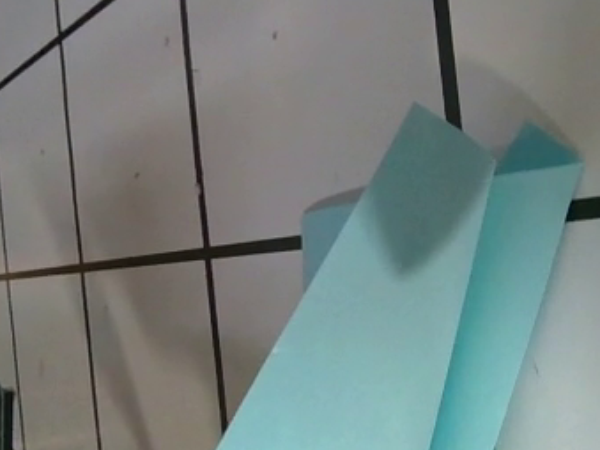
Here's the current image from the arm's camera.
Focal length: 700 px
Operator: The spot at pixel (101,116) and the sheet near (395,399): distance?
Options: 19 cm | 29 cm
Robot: 19 cm
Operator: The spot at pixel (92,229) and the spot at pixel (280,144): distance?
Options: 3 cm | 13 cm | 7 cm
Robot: 13 cm
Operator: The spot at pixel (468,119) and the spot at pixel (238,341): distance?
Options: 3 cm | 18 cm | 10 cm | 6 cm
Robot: 10 cm
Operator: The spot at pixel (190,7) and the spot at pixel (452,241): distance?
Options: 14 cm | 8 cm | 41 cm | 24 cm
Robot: 14 cm
